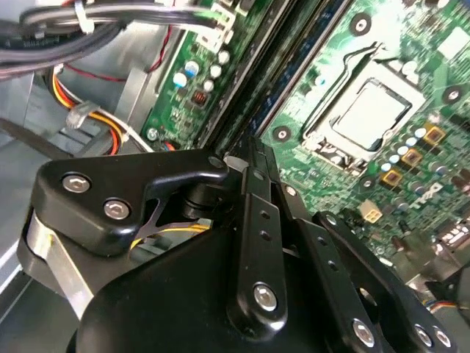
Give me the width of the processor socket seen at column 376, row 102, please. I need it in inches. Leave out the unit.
2.6

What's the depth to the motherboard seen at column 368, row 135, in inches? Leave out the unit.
7.3

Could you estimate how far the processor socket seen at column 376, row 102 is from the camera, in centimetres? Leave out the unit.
17.5

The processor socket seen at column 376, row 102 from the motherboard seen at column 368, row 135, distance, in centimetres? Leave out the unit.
2.2

